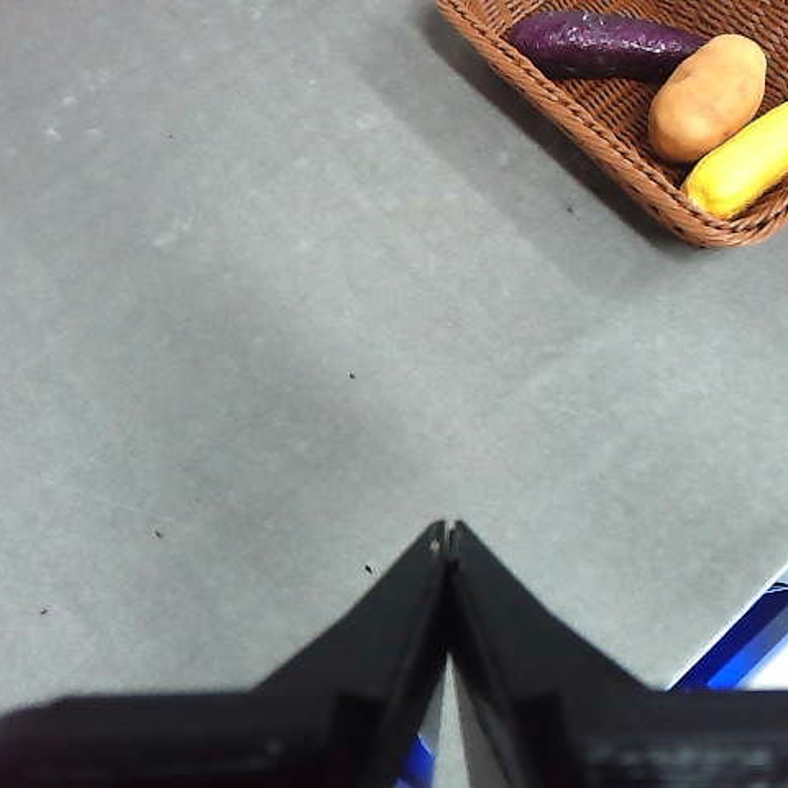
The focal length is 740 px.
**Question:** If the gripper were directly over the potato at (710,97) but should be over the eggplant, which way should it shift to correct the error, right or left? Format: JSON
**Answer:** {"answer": "left"}

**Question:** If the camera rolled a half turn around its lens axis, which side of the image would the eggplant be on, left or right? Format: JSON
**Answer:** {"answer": "left"}

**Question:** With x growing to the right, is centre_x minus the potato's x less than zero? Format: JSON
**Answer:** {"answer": "yes"}

